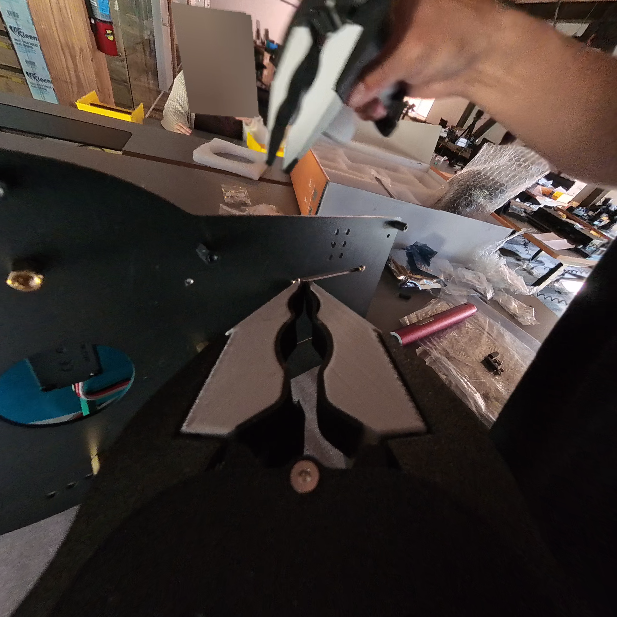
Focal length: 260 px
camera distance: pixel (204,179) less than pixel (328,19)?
No
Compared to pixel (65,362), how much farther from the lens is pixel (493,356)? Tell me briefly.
Something like 212 mm.
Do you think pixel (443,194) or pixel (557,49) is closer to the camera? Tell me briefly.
Pixel (557,49).
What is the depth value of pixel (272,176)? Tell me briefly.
Somewhere near 523 mm.
